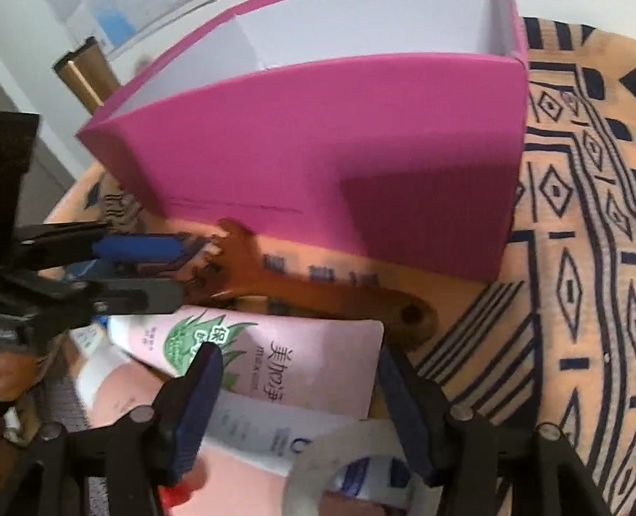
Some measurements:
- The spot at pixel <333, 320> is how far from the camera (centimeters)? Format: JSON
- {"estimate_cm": 12.8}
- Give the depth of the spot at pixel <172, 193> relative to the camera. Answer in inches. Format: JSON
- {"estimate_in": 8.0}
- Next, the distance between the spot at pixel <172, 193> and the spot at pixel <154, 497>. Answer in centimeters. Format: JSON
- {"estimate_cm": 19.5}
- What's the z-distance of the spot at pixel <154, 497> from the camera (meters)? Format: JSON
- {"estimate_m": 0.047}
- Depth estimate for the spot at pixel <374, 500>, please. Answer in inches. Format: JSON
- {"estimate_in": 3.6}
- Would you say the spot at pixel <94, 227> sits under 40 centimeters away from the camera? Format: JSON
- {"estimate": true}
